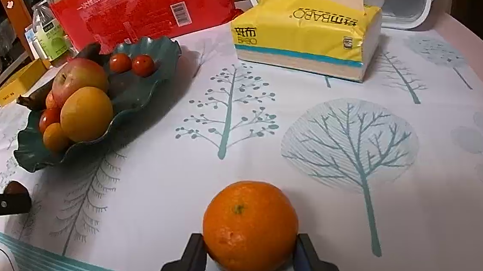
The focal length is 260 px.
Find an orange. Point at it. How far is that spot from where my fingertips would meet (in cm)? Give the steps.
Where the fingertips would meet: at (251, 244), depth ≈ 12.9 cm
Orange: at (249, 220), depth ≈ 10.2 cm
Ahead = object depth - fingertip depth = 10.2 - 12.9 = -2.7 cm
Right of the fingertips ≈ -0.1 cm
Down from the fingertips ≈ -1.7 cm
Distance = √(ahead² + right² + down²) = √((-2.7)² + (-0.1)² + (-1.7)²) = 3.2 cm
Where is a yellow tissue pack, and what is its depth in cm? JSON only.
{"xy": [294, 28], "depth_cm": 19.7}
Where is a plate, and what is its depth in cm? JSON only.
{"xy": [131, 91], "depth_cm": 25.9}
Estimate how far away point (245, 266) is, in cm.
10.3
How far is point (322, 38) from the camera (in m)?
0.19
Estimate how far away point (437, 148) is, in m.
0.15
